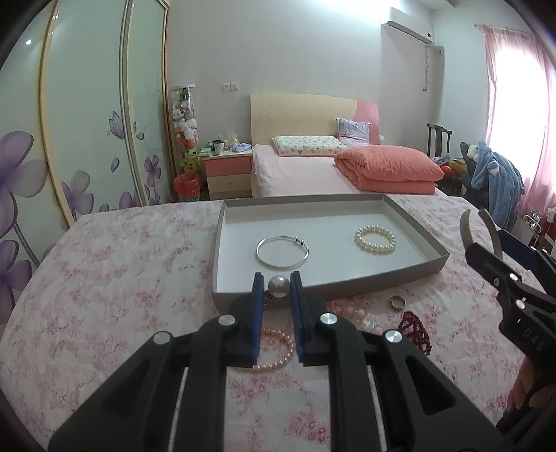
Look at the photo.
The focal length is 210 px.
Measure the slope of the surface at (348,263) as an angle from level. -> Roughly 1°.
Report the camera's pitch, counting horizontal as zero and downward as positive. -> Roughly 32°.
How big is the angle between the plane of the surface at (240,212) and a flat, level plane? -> Roughly 47°.
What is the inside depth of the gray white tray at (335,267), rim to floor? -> Roughly 3.1 centimeters.
